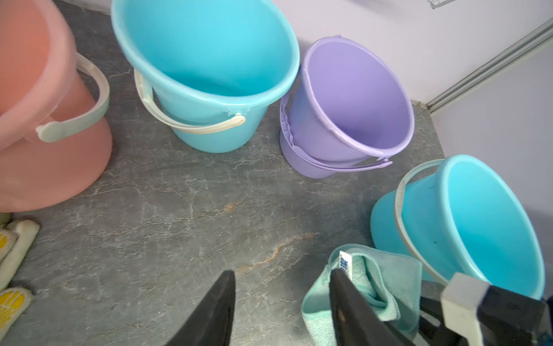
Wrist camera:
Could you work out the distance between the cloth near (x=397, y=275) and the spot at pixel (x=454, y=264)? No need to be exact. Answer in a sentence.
The cloth near (x=397, y=275) and the spot at pixel (x=454, y=264) are 11cm apart.
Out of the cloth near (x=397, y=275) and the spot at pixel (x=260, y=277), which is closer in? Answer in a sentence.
Checking the cloth near (x=397, y=275) against the spot at pixel (x=260, y=277), the one with less depth is the cloth near (x=397, y=275).
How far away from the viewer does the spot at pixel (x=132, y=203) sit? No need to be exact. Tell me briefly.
The scene depth at the spot at pixel (x=132, y=203) is 30cm.
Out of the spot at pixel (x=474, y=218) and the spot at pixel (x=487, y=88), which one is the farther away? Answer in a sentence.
Comparing how far the spot at pixel (x=474, y=218) and the spot at pixel (x=487, y=88) are from the camera, the farther is the spot at pixel (x=487, y=88).
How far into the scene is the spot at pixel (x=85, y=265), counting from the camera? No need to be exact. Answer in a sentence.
The image puts the spot at pixel (x=85, y=265) at a depth of 26cm.
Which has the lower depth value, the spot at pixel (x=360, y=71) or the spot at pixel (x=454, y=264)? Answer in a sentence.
Weighing the spot at pixel (x=360, y=71) against the spot at pixel (x=454, y=264) for camera distance, the nearer is the spot at pixel (x=454, y=264).
